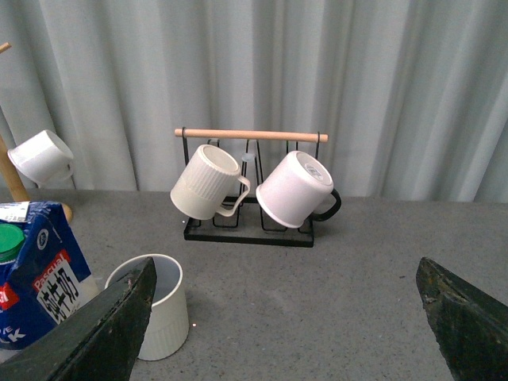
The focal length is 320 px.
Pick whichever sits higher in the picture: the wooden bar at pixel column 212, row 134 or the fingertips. the wooden bar at pixel column 212, row 134
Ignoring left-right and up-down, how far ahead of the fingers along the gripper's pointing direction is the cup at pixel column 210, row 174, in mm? 340 mm
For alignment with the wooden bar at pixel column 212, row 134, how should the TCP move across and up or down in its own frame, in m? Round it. left 0.08 m, then down 0.11 m
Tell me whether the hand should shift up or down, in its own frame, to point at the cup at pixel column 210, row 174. down
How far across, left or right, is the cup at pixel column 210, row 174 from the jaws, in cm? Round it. left 7 cm
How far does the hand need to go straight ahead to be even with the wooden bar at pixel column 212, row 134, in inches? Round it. 17 in
